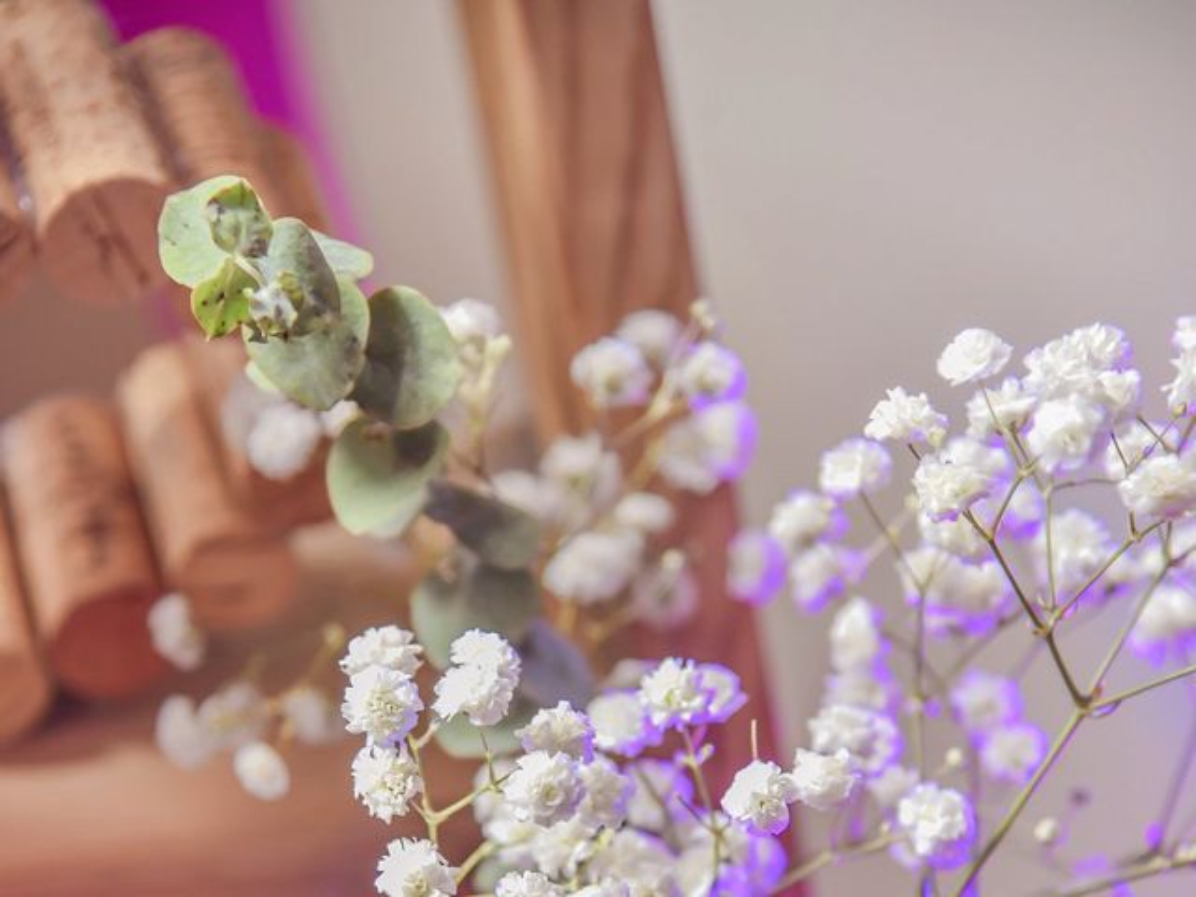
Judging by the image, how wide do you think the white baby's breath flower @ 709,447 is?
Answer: 1.1 centimetres
